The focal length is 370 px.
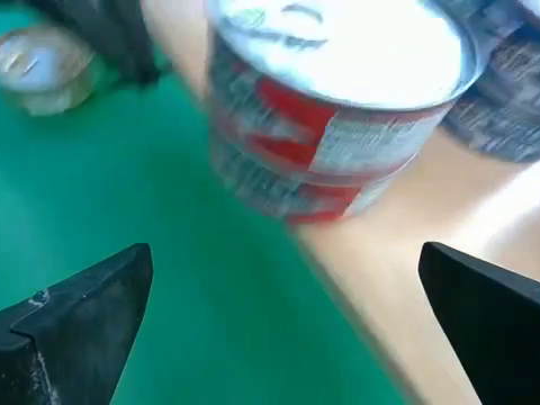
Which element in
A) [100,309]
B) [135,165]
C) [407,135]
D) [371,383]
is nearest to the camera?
[100,309]

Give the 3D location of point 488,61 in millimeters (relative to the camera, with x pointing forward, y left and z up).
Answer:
(155, -93, 60)

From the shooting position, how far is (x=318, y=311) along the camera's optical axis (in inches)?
11.03

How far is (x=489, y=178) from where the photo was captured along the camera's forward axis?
17.7cm

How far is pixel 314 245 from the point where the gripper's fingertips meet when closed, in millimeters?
36

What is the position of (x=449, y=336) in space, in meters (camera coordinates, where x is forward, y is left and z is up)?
(0.095, -0.047, -0.035)

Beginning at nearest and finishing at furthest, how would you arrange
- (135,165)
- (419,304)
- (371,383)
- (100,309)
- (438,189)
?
(100,309), (419,304), (438,189), (371,383), (135,165)

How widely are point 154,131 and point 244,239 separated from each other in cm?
13.7

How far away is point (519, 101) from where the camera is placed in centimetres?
15.7

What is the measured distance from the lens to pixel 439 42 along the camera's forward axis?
12.0 centimetres

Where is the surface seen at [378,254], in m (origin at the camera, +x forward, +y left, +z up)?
(0.145, -0.043, -0.021)

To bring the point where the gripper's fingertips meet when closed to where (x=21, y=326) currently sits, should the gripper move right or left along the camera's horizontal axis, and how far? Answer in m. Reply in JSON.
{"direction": "left", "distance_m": 0.049}

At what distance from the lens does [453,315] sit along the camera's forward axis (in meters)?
0.093

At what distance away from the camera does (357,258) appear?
0.468 ft

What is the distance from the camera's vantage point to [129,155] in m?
0.323

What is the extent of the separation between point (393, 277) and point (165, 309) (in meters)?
0.179

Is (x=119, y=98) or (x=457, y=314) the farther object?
(x=119, y=98)

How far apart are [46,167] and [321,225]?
0.264 m

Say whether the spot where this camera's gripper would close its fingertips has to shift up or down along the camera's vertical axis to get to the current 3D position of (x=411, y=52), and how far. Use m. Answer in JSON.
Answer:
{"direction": "up", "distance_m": 0.066}

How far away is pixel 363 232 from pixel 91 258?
0.213 metres

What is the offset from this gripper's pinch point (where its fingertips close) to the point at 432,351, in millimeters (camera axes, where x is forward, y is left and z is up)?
(19, -49, -34)

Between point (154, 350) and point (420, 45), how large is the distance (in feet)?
0.775

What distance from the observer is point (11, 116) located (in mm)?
323

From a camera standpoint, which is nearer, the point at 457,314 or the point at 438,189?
the point at 457,314

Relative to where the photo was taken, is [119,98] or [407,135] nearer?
[407,135]

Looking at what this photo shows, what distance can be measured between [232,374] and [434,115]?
212 mm

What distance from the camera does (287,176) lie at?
13.1cm
